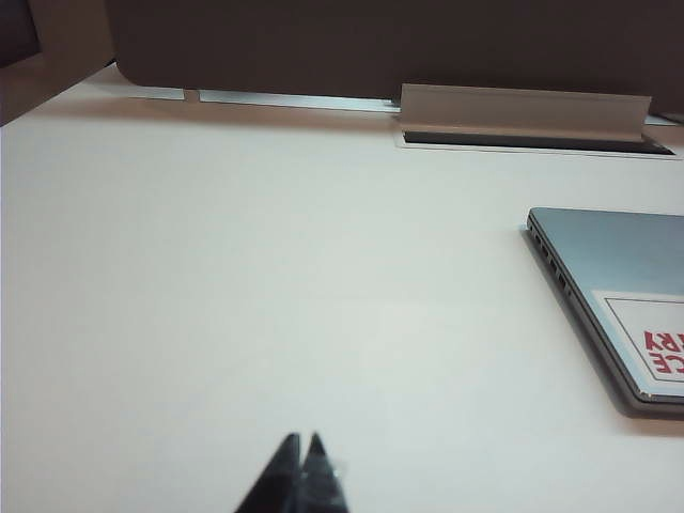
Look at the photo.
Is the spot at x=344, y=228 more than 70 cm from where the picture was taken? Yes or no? No.
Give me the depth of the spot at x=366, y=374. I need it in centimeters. 29.9 cm.
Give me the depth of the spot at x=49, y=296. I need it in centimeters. 34.5 cm.
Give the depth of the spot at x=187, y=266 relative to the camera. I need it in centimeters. 38.3 cm.
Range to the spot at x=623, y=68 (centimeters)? 71.1 cm.
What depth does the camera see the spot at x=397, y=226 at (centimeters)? 45.7 cm.
